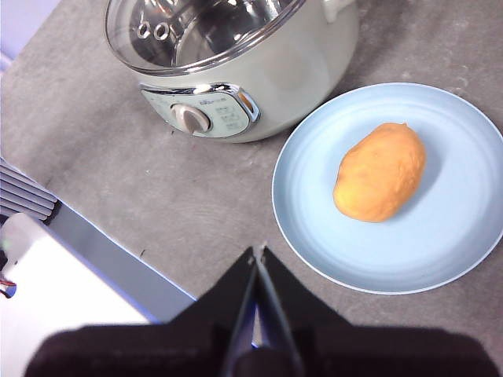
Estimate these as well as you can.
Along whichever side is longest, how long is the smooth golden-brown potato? Roughly 0.087 meters.
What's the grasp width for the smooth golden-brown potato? Roughly 0.061 meters.
